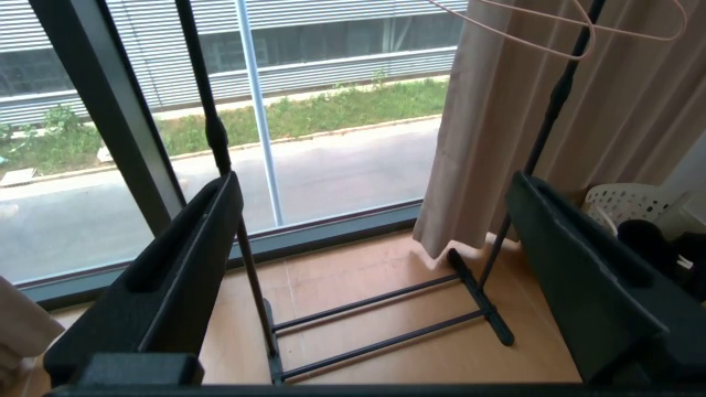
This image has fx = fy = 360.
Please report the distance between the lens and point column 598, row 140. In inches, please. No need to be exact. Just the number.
46
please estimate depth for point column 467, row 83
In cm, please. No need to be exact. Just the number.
96
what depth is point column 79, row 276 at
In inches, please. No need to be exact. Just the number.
51
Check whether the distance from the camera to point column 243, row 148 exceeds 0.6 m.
Yes.
